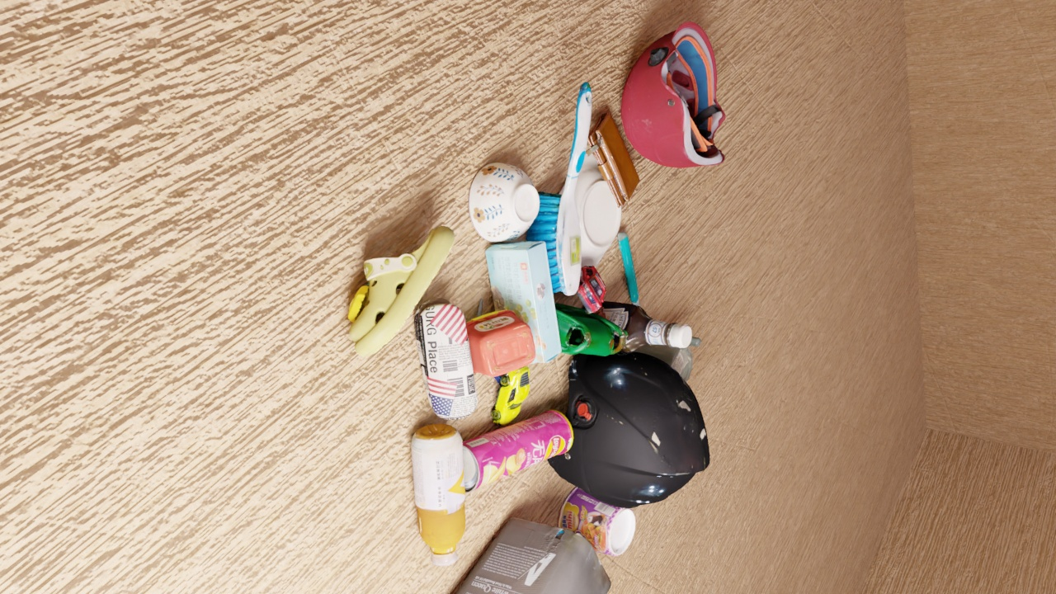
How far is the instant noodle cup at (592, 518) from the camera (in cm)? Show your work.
Edges: (560, 509), (633, 539)
Actual span parallel to the image plane ~ 13.5 cm
Span in pixels = sqrt((633 - 560)**2 + (539 - 509)**2) = 79 px
Focal length ~ 760 px
Distance from the camera = focal length * actual span / span in pixels = 760 * 13.5 / 79 = 129.9 cm
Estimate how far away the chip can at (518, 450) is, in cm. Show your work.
Edges: (463, 470), (572, 427)
Actual span parallel to the image plane ~ 17.3 cm
Span in pixels = sqrt((572 - 463)**2 + (470 - 427)**2) = 117 px
Distance from the camera = focal length * actual span / span in pixels = 760 * 17.3 / 117 = 112.4 cm
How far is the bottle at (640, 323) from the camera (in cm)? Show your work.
Edges: (594, 311), (687, 348)
Actual span parallel to the image plane ~ 16.0 cm
Span in pixels = sqrt((687 - 594)**2 + (348 - 311)**2) = 100 px
Distance from the camera = focal length * actual span / span in pixels = 760 * 16.0 / 100 = 121.6 cm
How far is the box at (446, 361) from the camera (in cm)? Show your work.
Edges: (437, 303), (454, 419)
Actual span parallel to the image plane ~ 15.4 cm
Span in pixels = sqrt((454 - 437)**2 + (419 - 303)**2) = 117 px
Distance from the camera = focal length * actual span / span in pixels = 760 * 15.4 / 117 = 100.0 cm
